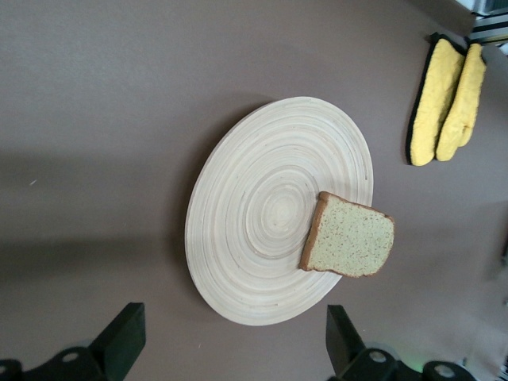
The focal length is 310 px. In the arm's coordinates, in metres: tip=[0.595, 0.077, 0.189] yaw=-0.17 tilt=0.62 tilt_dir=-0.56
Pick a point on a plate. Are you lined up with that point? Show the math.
Plate: pixel (262, 214)
Spot straight below the gripper: (142, 207)
Error right in the picture ~ 0.143 m
Error up in the picture ~ -0.037 m
Picture right, in the arm's axes = (cos(yaw), sin(yaw)) = (cos(-0.17), sin(-0.17)) = (0.986, -0.169)
Picture up, in the arm's axes = (-sin(yaw), cos(yaw)) = (0.169, 0.986)
Move = error right * picture right + error up * picture up = 0.143 * (0.986, -0.169) + (-0.037) * (0.169, 0.986) = (0.135, -0.061) m
New position = tip + move = (0.595, 0.077) + (0.135, -0.061) = (0.730, 0.016) m
Distance to move = sqrt(0.135**2 + (-0.061)**2) = 0.148 m
Lined up (within 0.02 m)? 0.148 >= 0.02, so no
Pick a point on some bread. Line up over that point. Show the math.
Bread: pixel (350, 238)
Spot straight below the gripper: (142, 207)
Error right in the picture ~ 0.274 m
Error up in the picture ~ -0.093 m
Picture right, in the arm's axes = (cos(yaw), sin(yaw)) = (cos(-0.17), sin(-0.17)) = (0.986, -0.169)
Picture up, in the arm's axes = (-sin(yaw), cos(yaw)) = (0.169, 0.986)
Move = error right * picture right + error up * picture up = 0.274 * (0.986, -0.169) + (-0.093) * (0.169, 0.986) = (0.254, -0.138) m
New position = tip + move = (0.595, 0.077) + (0.254, -0.138) = (0.849, -0.061) m
Distance to move = sqrt(0.254**2 + (-0.138)**2) = 0.289 m
Lined up before moving (within 0.02 m)? 0.289 >= 0.02, so no
